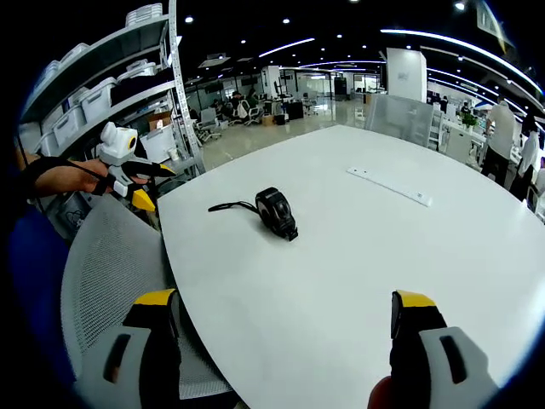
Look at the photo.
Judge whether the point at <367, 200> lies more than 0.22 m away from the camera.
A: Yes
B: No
A
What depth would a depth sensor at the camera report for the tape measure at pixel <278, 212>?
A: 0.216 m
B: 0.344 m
B
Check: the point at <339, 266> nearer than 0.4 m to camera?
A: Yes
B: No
A
